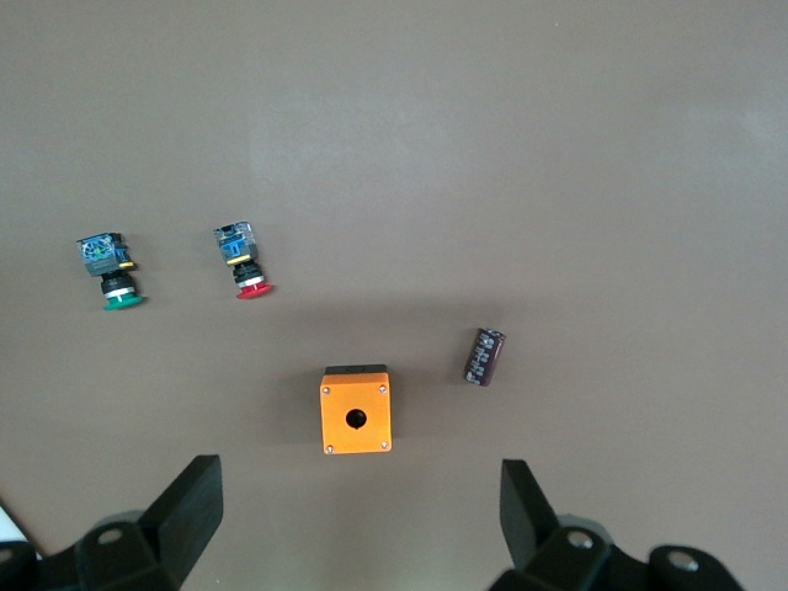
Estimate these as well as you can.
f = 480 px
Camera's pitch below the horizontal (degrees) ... 79
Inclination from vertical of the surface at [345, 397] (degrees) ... 87
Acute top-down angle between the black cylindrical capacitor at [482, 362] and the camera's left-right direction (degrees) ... 73
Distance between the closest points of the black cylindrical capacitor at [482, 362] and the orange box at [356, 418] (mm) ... 92
